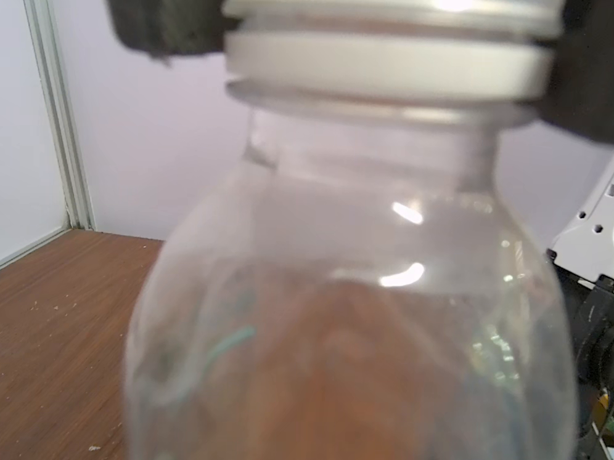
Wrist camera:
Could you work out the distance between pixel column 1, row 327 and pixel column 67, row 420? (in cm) Approximately 20.3 cm
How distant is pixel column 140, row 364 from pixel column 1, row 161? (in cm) Approximately 71.6 cm
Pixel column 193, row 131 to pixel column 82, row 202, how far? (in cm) Approximately 26.7 cm
